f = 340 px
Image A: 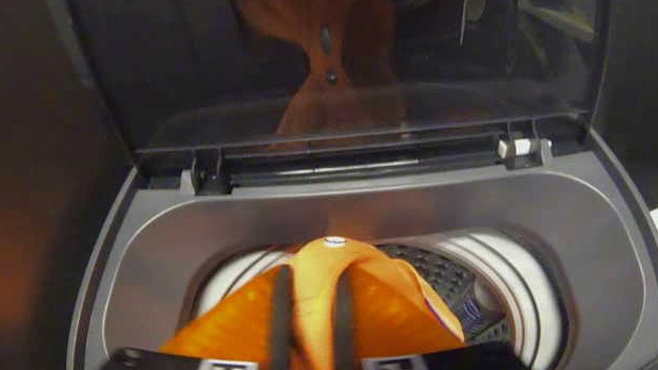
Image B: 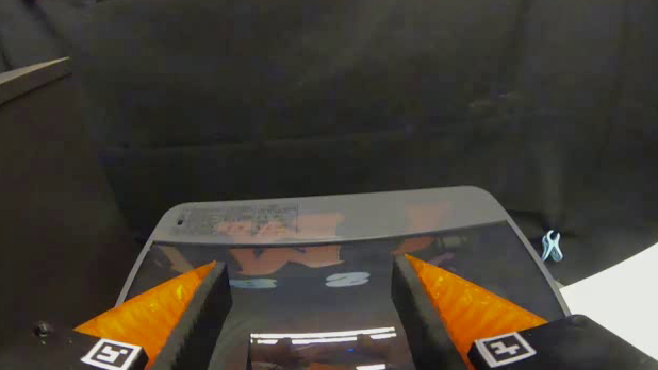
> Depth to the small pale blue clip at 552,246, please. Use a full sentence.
The distance between the lens and the small pale blue clip at 552,246 is 1.083 meters.
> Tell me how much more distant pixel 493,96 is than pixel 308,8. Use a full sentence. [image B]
The front-to-back separation from pixel 308,8 back to pixel 493,96 is 0.152 meters.
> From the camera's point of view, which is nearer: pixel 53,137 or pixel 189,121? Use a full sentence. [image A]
Comparing how far pixel 53,137 and pixel 189,121 are from the camera, the nearer is pixel 53,137.
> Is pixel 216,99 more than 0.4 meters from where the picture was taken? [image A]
No
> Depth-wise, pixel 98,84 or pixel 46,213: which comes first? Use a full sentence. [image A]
For pixel 98,84 versus pixel 46,213, closer to the camera is pixel 46,213.
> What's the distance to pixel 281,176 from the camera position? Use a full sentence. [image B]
Relative to the camera, pixel 281,176 sits at a depth of 0.801 meters.
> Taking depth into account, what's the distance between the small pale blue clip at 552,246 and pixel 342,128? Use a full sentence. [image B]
distance from the small pale blue clip at 552,246 to pixel 342,128 is roughly 0.993 meters
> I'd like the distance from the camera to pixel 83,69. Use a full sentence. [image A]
The camera sees pixel 83,69 at a depth of 0.217 meters.
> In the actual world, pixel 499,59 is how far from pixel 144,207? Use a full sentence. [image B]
The straight-line distance between pixel 499,59 and pixel 144,207 is 0.992 meters.
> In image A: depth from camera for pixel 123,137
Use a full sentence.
The distance between the camera and pixel 123,137 comes out to 0.266 meters.
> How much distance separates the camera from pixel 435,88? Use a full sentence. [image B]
In camera coordinates, pixel 435,88 has a depth of 0.695 meters.
